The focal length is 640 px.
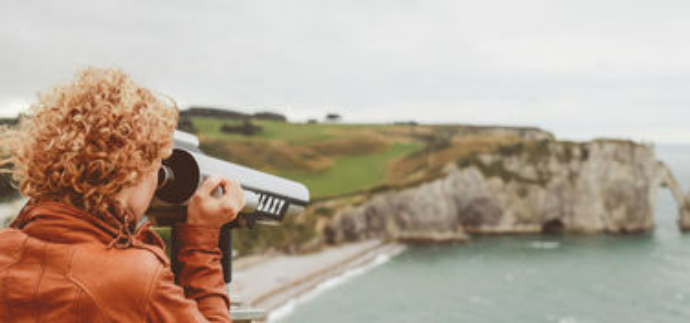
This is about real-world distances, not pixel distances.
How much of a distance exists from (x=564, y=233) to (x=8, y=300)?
224 feet

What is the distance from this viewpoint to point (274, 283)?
134ft

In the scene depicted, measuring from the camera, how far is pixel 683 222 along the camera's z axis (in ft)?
221

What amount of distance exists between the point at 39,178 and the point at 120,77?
0.26m

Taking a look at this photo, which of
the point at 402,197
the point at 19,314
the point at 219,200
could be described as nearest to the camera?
the point at 19,314

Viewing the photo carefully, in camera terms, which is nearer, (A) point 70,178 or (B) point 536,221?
(A) point 70,178

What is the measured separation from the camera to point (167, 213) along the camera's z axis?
1.50 metres

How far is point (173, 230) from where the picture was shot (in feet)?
4.91

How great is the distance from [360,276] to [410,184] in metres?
18.8

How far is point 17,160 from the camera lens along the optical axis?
1327 mm

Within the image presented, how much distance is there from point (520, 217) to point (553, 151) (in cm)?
837

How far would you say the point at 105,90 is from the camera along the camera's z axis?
51.6 inches

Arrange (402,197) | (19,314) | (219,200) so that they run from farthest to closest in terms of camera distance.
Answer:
1. (402,197)
2. (219,200)
3. (19,314)

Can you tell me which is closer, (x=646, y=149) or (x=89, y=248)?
(x=89, y=248)

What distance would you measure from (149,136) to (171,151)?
113mm

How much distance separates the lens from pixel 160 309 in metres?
1.19

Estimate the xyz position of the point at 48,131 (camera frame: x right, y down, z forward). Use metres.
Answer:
(-0.58, -0.06, 1.28)

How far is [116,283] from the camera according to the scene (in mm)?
1169

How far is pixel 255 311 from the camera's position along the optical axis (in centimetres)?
184

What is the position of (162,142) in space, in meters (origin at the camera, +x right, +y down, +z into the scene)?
(-0.37, -0.04, 1.33)

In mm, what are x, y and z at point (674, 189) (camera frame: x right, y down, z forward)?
(35712, 3088, 67335)

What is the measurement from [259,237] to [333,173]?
18.3m
